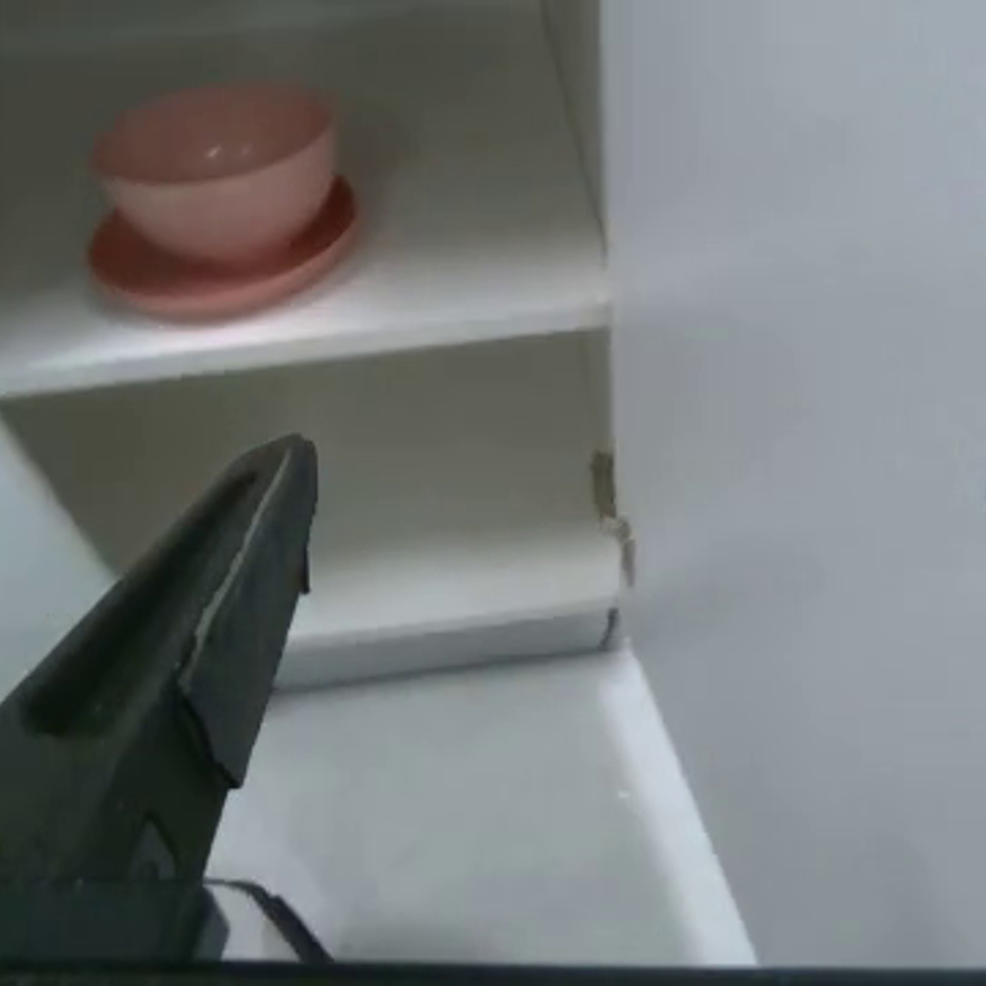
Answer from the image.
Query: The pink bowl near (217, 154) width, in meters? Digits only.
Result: 0.125
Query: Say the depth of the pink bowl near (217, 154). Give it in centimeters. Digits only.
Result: 59.7
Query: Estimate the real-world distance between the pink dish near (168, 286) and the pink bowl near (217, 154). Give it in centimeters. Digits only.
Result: 12.2
